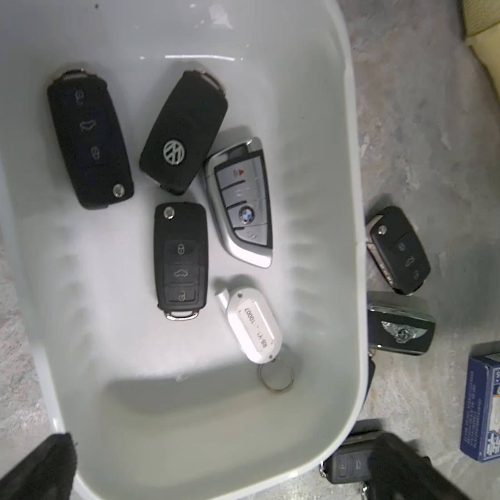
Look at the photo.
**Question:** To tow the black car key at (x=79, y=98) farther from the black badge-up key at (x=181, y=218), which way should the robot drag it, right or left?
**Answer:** left

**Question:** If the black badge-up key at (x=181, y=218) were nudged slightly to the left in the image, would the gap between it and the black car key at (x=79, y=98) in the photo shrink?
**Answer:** yes

